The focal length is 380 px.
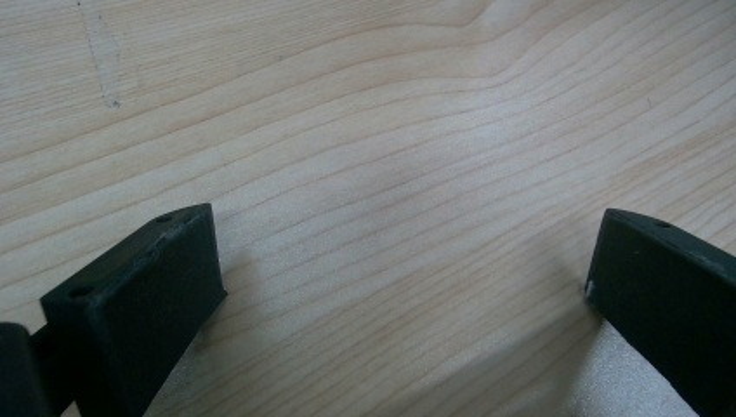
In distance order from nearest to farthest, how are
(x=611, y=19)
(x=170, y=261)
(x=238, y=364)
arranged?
(x=170, y=261)
(x=238, y=364)
(x=611, y=19)

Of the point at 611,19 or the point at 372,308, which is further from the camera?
the point at 611,19

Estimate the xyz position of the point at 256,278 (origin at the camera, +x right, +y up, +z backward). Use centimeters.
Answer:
(-2.9, -1.8, -9.6)

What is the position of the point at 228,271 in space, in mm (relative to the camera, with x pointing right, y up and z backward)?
(-36, -16, -97)

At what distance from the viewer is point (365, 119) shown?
0.117 metres

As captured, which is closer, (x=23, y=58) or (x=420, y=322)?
(x=420, y=322)

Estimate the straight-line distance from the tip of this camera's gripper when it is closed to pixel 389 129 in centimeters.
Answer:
3.2

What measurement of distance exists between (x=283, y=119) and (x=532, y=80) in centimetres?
8.2

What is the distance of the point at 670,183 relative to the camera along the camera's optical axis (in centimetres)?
10.9

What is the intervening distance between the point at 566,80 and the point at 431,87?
46 millimetres

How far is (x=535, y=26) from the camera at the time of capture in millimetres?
135

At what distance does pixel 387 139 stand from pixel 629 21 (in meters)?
0.104

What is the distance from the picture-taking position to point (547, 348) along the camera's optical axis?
0.090m

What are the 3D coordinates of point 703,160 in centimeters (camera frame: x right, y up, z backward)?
(10.1, 1.4, -11.2)

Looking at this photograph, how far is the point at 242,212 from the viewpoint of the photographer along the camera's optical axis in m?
0.104

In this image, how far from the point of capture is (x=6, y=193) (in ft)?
0.345

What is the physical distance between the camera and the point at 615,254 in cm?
7.4

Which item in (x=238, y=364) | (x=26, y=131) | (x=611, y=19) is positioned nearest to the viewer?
(x=238, y=364)

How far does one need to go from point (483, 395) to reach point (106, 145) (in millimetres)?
124

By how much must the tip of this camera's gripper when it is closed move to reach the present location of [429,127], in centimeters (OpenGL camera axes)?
(0.9, 3.2, -0.3)

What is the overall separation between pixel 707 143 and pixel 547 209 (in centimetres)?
5.9

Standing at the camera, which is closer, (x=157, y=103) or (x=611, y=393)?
(x=611, y=393)

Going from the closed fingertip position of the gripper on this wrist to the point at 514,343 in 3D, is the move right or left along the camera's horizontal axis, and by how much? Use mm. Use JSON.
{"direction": "right", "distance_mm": 26}

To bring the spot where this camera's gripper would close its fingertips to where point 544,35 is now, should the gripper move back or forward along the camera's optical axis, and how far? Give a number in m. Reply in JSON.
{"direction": "forward", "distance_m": 0.020}

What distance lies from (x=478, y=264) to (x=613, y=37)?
0.337 ft

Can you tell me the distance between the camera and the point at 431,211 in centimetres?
10.5

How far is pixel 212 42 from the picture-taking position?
130 mm
